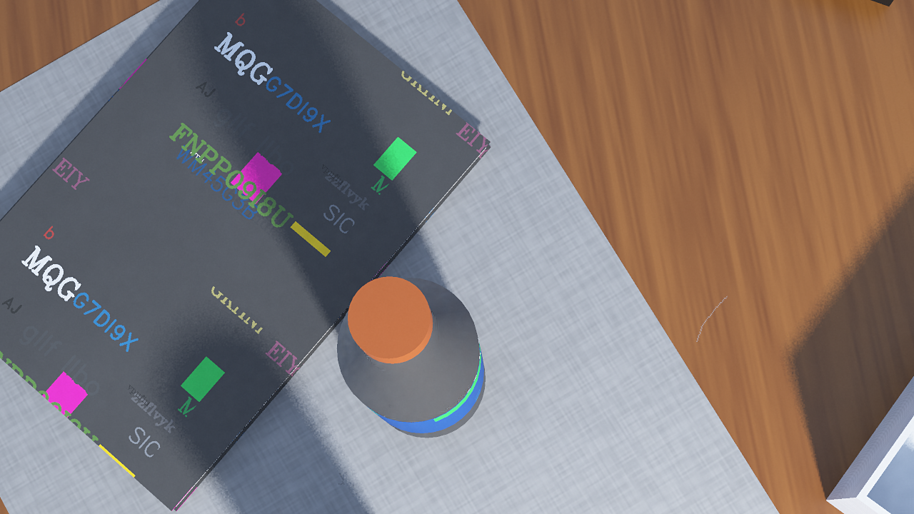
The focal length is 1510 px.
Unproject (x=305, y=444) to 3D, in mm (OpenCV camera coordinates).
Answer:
(-77, 96, 772)

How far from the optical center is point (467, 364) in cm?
62.9

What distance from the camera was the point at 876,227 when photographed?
0.781 metres

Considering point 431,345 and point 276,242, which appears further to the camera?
point 276,242

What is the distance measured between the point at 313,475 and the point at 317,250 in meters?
0.115

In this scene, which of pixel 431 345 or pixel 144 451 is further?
pixel 144 451

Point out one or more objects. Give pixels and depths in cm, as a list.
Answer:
- bottle [412, 355]: 55.7 cm

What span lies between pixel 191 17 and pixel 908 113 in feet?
1.248

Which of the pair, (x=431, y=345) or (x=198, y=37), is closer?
(x=431, y=345)

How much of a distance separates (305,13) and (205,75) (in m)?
0.062

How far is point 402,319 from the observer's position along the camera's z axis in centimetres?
54.8

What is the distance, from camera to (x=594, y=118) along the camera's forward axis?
0.797 meters

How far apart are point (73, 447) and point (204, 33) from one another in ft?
0.743

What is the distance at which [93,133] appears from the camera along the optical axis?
31.25 inches

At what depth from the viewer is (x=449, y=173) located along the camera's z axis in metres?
0.782

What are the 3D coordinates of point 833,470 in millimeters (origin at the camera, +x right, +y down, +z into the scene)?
(189, 107, 760)

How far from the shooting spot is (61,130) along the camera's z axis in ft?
2.647

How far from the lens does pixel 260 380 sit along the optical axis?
767 mm
